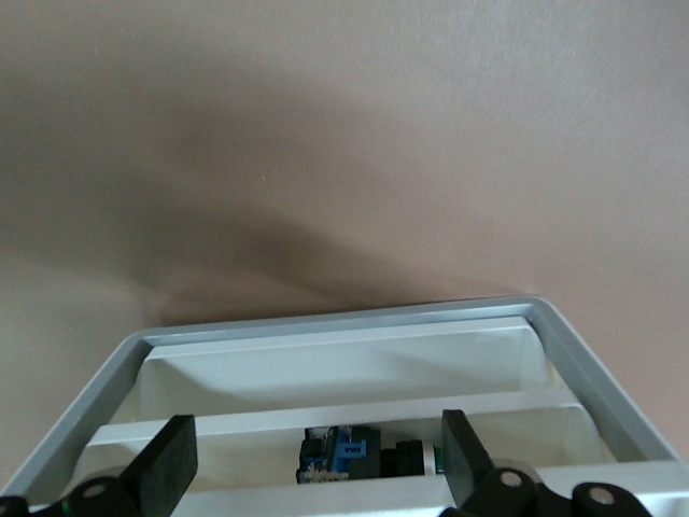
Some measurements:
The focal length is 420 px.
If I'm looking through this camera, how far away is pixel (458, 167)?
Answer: 0.236 m
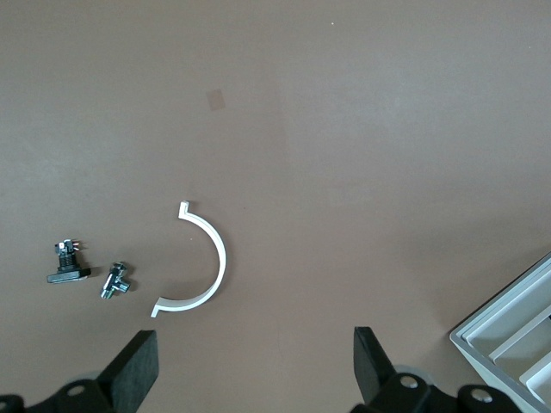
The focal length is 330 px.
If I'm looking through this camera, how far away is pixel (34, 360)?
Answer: 0.551 m
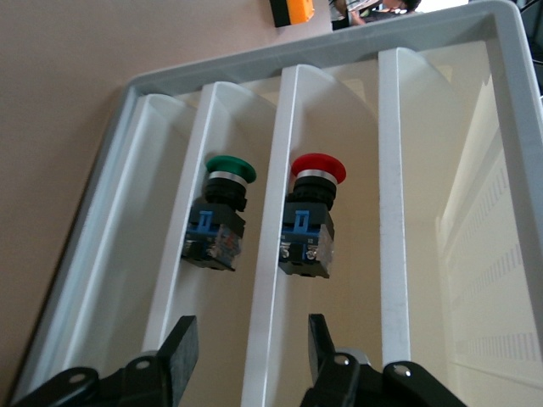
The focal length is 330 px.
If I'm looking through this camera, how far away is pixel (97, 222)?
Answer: 0.232 m
